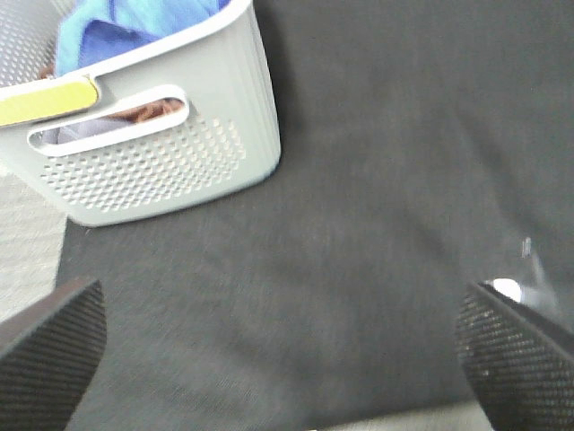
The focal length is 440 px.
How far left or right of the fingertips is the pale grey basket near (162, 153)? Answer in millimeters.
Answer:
Left: 101 millimeters.
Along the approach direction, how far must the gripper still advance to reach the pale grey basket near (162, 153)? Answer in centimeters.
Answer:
26.7 centimeters.
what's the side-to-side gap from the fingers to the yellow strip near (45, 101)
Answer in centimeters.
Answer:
Left: 15.7 centimeters.
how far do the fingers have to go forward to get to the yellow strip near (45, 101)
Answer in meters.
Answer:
0.202 meters.
